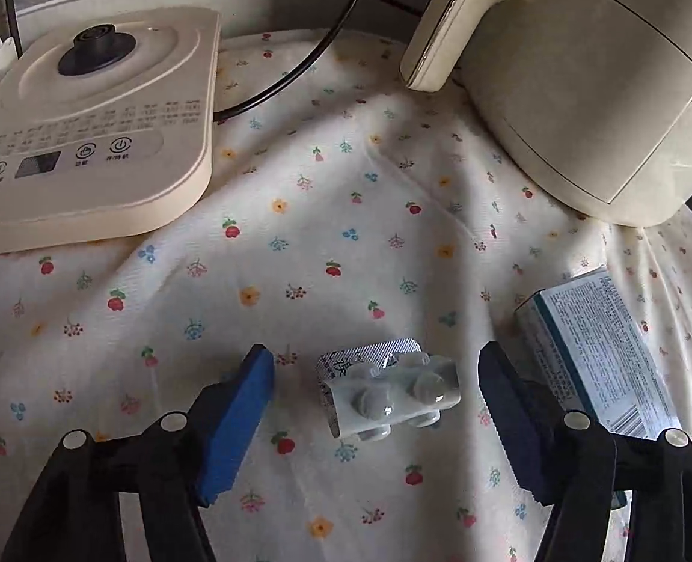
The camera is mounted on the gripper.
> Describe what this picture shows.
Two gripper fingers are around a small blister pack on a white cloth with a fruit and flower print, with a small box, a cream appliance base with buttons and a cream container with a handle nearby.
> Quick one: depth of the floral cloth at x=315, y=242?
roughly 0.158m
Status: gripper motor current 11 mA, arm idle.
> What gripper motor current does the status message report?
The gripper motor current is 11 mA.
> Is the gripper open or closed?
The gripper is open, with its two fingers apart.
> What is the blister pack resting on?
A patterned cloth
